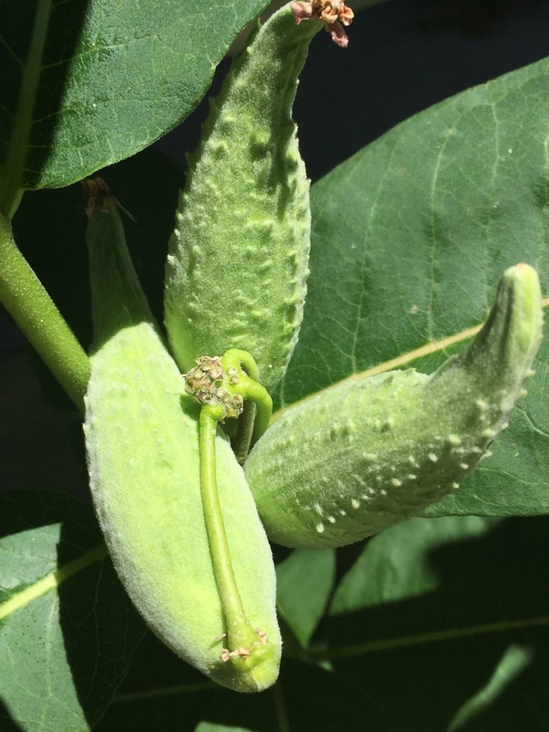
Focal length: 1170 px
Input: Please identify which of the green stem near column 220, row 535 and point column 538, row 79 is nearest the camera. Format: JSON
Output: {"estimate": "green stem near column 220, row 535"}
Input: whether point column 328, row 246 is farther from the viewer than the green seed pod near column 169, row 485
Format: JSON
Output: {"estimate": true}
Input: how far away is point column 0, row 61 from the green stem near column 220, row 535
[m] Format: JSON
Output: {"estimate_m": 0.098}
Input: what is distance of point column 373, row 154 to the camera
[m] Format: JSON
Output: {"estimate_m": 0.271}
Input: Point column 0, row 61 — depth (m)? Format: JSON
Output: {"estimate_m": 0.220}
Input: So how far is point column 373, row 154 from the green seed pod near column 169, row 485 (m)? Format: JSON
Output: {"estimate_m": 0.102}
